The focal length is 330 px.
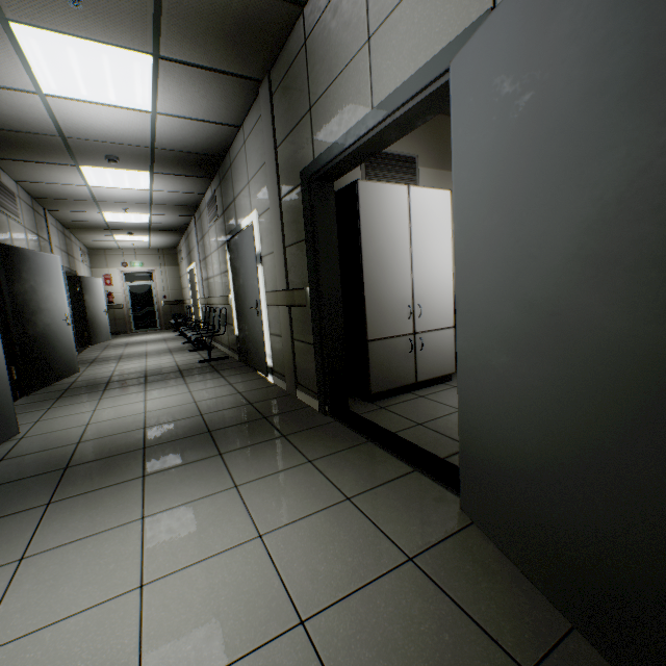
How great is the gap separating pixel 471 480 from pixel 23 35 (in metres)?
4.42

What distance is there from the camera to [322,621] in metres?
1.17

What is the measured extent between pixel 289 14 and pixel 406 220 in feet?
6.14

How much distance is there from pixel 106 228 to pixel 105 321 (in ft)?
10.3

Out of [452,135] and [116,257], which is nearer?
[452,135]

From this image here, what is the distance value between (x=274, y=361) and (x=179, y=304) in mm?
11430

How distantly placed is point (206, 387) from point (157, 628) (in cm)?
335

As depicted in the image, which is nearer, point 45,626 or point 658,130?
point 658,130

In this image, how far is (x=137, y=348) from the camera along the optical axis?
344 inches

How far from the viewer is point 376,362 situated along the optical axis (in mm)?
3277

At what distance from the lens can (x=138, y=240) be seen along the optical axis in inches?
453

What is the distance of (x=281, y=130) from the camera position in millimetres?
3211

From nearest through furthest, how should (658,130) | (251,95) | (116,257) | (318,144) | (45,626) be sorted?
(658,130) → (45,626) → (318,144) → (251,95) → (116,257)

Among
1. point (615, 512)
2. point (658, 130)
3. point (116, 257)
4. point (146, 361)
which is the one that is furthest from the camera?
point (116, 257)

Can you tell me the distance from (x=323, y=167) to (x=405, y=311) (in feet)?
5.18

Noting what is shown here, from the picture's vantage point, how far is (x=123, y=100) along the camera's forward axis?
3.53 meters

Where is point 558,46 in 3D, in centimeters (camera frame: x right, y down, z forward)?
(62, -79, 92)

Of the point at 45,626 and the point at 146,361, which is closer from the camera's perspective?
the point at 45,626

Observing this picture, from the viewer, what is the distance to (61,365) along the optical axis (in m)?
5.36

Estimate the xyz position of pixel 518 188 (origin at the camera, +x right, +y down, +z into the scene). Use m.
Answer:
(0.62, -0.48, 1.10)

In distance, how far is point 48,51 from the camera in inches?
110

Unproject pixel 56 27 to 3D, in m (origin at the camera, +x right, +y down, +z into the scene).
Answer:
(-2.12, -2.34, 2.55)

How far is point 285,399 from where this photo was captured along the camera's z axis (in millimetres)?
3656
